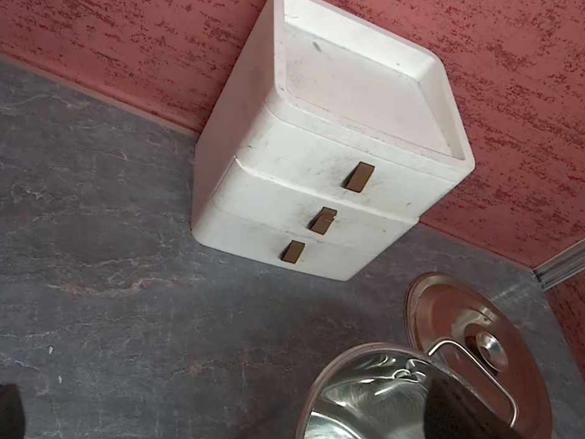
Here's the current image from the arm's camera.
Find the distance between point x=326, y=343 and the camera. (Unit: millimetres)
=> Approximately 609mm.
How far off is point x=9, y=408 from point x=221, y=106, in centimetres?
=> It comes to 53.9cm.
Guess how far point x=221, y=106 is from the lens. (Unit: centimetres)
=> Maybe 58.9cm.
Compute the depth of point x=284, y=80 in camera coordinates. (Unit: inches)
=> I'd say 16.9in.
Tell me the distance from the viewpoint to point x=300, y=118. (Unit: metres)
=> That's 0.429m.
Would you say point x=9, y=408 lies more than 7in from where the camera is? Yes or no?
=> no
